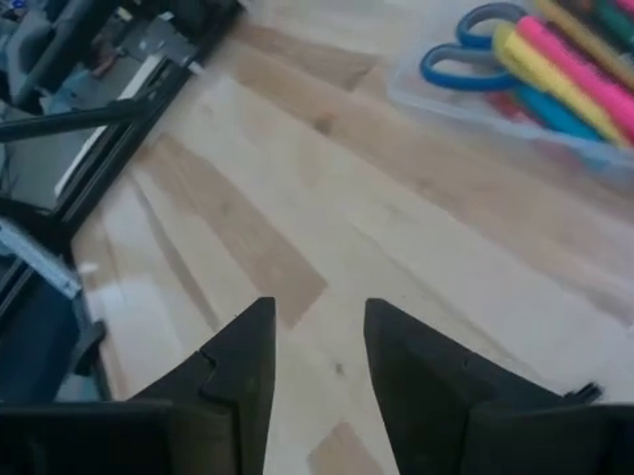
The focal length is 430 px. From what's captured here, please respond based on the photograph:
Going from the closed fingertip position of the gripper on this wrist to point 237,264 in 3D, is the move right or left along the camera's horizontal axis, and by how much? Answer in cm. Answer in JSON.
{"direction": "left", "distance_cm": 7.2}

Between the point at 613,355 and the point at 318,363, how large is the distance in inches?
6.38

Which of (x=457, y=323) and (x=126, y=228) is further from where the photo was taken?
(x=126, y=228)

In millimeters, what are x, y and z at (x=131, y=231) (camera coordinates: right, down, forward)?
(-225, -7, 505)

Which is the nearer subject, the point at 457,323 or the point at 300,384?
the point at 457,323

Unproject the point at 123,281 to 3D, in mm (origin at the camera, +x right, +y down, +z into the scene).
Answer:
(-219, 50, 470)

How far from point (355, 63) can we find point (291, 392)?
28.6 cm

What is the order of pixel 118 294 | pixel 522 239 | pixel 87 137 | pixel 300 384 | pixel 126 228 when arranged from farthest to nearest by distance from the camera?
pixel 87 137 → pixel 126 228 → pixel 118 294 → pixel 300 384 → pixel 522 239

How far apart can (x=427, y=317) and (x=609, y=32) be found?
0.593 feet

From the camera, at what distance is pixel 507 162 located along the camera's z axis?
27.6cm

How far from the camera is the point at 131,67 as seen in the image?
0.71 metres

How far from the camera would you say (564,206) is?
24.8cm

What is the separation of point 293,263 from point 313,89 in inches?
7.02

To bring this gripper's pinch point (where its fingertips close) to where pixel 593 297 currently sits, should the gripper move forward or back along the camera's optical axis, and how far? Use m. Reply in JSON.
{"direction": "forward", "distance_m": 0.114}

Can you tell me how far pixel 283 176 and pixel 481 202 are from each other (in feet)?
0.58

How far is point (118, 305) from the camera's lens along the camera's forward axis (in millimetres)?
459

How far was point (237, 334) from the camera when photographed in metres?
0.08

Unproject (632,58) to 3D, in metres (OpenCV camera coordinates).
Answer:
(0.158, -0.090, 0.230)

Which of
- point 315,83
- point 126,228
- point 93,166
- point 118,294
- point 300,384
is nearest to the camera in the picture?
point 300,384

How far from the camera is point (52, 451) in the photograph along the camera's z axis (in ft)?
0.11

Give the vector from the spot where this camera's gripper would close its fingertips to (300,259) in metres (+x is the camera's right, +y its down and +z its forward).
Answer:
(-0.015, -0.002, 0.229)

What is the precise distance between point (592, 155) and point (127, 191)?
50.9cm

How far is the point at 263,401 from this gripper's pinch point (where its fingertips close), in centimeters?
3.3

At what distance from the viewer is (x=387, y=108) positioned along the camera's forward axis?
0.35m

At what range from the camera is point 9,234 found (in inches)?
20.41

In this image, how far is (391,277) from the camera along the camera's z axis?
0.945ft

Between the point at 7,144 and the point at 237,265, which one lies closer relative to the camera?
the point at 237,265
